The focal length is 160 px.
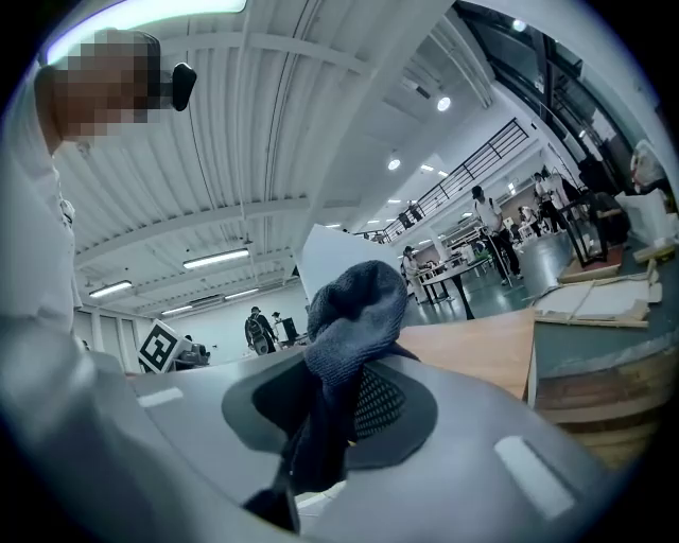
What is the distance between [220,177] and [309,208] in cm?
136.8

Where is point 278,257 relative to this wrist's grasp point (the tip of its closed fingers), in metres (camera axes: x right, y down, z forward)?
(-1.503, -0.316, 3.918)

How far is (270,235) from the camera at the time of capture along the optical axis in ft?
10.46

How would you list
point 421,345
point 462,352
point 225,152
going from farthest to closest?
point 225,152 > point 421,345 > point 462,352

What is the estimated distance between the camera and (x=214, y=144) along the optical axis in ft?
3.59

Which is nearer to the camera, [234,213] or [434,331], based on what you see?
[434,331]

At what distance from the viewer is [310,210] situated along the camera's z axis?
98.39 inches

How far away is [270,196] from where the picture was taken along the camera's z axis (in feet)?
7.06

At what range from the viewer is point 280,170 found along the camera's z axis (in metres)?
1.79

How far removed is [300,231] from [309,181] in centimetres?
112.4

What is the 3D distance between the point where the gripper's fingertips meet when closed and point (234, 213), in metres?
2.45

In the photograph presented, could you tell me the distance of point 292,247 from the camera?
393.0 cm

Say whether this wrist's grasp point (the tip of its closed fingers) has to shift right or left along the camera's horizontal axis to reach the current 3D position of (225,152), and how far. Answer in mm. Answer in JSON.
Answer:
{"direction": "left", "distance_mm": 1126}

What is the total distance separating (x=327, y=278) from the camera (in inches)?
168.48

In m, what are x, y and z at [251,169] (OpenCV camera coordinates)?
(-0.996, -1.159, 1.587)

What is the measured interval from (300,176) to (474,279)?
4.67 metres

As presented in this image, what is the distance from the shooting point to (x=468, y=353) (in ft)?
1.89

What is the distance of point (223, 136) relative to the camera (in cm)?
106.3

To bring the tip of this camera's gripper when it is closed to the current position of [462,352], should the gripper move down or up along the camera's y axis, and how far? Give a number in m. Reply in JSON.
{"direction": "down", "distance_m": 0.367}

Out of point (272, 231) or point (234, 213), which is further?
point (272, 231)

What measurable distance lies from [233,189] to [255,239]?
1425mm

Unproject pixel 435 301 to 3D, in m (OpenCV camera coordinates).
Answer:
(2.337, 0.815, 3.388)

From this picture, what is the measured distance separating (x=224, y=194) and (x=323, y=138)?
141.5 centimetres

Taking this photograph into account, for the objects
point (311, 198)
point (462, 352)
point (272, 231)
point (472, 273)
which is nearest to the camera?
point (462, 352)

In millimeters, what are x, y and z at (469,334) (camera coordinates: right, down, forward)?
(762, 387, 722)

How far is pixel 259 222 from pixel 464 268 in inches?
120.40

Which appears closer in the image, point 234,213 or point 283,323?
point 234,213
